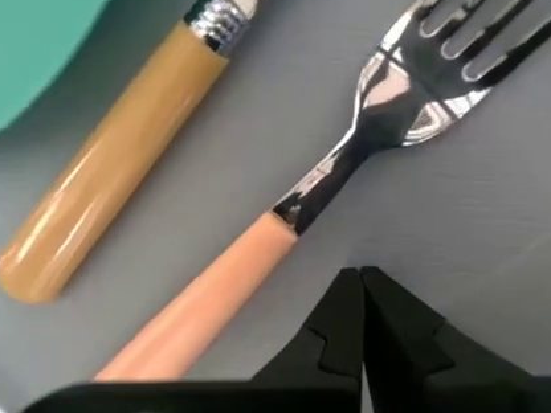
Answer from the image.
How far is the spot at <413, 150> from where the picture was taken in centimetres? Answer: 9.9 cm.
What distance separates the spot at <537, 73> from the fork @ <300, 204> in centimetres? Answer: 6.0 cm.
